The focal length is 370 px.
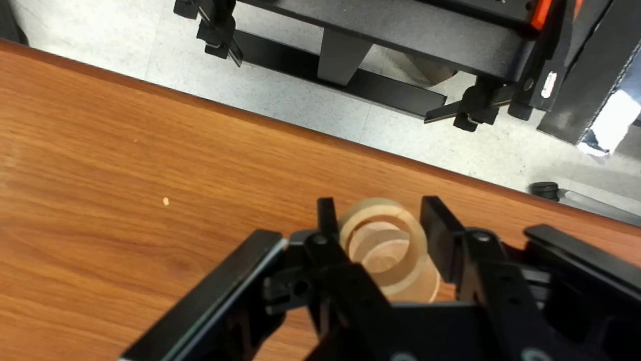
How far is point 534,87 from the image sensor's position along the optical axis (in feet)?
0.878

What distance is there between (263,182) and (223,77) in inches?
32.80

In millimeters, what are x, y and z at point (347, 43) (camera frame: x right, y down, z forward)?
(44, -222, 591)

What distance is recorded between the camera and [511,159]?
1073 mm

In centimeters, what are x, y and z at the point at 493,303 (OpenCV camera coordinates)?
(4.1, 2.9, 8.6)

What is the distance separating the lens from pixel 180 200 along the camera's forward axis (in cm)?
26.7

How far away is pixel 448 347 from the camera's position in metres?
0.081

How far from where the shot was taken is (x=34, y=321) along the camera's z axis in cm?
27.4

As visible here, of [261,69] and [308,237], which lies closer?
[308,237]

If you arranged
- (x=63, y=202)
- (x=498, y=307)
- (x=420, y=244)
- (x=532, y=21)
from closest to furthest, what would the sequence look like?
(x=498, y=307) < (x=420, y=244) < (x=63, y=202) < (x=532, y=21)

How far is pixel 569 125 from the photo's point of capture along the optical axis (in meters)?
0.301

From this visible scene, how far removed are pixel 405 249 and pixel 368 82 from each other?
880mm

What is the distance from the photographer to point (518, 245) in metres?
0.285

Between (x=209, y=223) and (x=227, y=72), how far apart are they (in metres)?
0.833

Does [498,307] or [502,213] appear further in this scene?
[502,213]

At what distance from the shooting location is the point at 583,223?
0.937 ft

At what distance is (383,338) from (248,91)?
39.89 inches

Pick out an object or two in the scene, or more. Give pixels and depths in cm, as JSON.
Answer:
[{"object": "goblet", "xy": [384, 260], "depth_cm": 17.6}]
